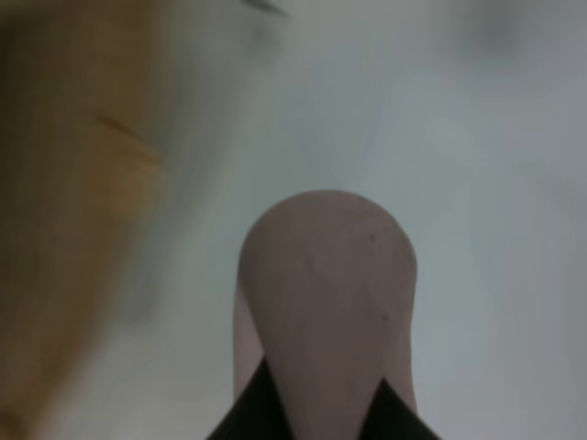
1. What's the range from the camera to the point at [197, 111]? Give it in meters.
0.377 m
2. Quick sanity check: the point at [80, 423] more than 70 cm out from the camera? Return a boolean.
False
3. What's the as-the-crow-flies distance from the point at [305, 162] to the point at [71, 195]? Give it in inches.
5.8 in
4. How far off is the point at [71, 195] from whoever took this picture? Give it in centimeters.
33.5 cm
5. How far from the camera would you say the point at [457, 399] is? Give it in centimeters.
32.4 cm
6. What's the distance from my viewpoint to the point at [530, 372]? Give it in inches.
12.4 in
